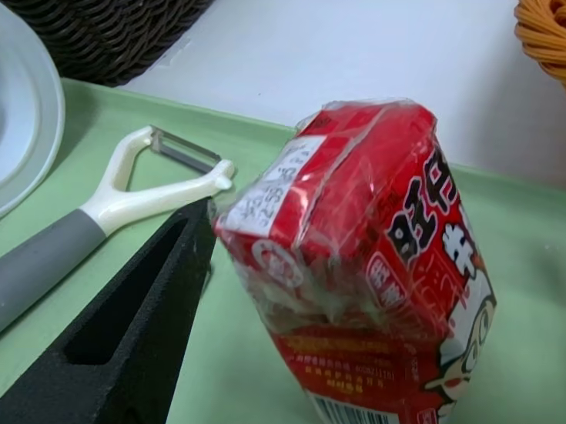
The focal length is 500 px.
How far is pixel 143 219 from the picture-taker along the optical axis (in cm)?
23.3

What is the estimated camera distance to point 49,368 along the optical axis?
0.082 meters

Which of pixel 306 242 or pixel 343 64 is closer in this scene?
pixel 306 242

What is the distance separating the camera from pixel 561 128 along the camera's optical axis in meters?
0.213

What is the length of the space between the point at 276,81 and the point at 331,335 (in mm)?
210

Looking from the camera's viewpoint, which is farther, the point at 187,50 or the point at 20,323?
the point at 187,50

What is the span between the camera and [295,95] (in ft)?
0.913

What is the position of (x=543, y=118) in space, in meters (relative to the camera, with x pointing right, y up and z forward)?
(0.121, 0.044, 0.220)

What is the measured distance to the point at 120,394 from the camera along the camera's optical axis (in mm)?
80

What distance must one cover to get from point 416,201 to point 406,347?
3.1 centimetres

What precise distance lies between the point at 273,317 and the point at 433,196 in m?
0.043

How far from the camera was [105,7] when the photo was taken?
0.942 ft

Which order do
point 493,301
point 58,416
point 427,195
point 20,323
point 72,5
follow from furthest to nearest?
point 72,5
point 20,323
point 493,301
point 427,195
point 58,416

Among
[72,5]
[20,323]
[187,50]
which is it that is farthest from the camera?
[187,50]

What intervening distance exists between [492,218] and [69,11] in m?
0.231

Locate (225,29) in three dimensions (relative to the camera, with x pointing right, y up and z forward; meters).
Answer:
(-0.036, 0.120, 0.347)

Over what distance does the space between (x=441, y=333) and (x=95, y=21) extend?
260 mm

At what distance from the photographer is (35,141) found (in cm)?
26.1

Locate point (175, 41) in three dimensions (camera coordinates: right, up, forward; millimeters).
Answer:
(-68, 111, 348)

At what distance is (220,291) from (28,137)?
0.131m

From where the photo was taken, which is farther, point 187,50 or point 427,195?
point 187,50

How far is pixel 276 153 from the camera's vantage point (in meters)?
0.243

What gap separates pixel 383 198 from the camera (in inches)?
3.44
